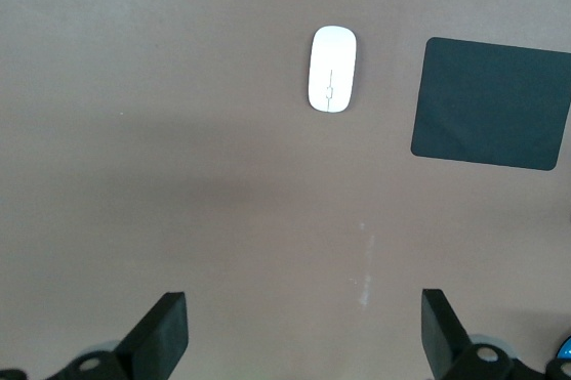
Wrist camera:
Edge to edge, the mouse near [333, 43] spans 59 millimeters.
